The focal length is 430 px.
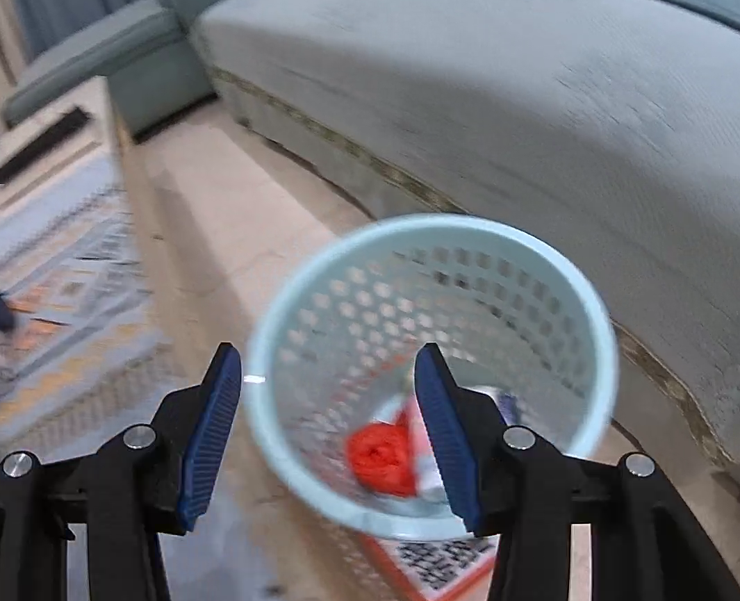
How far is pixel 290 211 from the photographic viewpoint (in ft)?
3.074

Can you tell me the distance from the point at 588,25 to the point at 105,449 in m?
0.568

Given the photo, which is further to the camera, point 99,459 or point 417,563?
point 417,563

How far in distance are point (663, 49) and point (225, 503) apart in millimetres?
561

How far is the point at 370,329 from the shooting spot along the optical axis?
1.459ft

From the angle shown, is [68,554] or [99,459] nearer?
[99,459]

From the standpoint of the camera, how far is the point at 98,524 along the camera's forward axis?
53 mm

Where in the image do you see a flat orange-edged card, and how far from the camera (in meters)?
[438,566], 0.414 meters

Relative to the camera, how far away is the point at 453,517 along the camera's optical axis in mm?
225

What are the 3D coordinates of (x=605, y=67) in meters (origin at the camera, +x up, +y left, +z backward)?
(0.221, -0.243, -0.334)

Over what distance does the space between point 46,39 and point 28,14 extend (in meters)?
0.196

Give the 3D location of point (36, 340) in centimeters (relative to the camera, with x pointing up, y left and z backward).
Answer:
(-4.3, 27.7, -28.0)

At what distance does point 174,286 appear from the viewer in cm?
33.5

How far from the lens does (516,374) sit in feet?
1.428

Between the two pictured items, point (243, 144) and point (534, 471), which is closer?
point (534, 471)

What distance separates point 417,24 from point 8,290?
0.596 meters

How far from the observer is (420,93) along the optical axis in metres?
0.470

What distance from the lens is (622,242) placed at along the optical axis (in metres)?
0.354
